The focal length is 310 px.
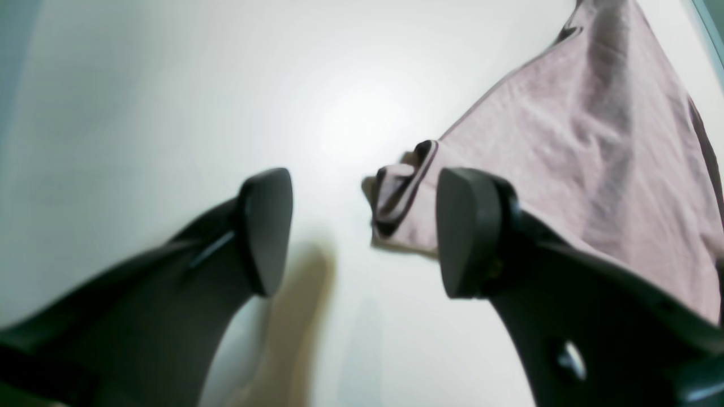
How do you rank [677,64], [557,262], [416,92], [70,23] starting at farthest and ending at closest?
[677,64] → [416,92] → [70,23] → [557,262]

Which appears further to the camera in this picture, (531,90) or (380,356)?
(531,90)

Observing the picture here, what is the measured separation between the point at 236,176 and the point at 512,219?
127mm

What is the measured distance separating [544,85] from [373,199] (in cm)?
17.3

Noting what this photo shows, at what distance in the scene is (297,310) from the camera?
155mm

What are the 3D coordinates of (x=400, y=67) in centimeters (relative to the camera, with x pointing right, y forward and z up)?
(2.0, 19.3, 8.8)

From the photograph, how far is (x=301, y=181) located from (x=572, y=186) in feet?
0.68

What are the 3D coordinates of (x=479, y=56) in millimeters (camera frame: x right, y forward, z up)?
(80, 219, 107)

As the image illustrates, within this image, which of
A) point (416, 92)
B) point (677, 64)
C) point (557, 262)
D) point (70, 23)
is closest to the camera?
point (557, 262)

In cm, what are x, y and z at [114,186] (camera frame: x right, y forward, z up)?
(-11.0, 13.3, 0.9)

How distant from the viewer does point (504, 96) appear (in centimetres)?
22.1

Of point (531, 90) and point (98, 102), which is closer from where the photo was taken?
point (98, 102)

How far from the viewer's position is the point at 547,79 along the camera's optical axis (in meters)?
0.24

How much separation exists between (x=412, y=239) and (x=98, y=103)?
165mm

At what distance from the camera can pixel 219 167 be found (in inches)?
5.87

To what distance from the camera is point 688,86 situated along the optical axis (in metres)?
0.32

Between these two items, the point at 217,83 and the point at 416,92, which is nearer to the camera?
the point at 217,83

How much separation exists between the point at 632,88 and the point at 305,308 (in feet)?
1.02

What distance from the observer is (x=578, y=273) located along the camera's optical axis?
6.0 cm

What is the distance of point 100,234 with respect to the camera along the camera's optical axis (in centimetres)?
12.9

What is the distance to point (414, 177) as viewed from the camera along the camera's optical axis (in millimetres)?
175

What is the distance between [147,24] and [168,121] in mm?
48

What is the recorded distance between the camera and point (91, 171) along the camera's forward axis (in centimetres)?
13.0
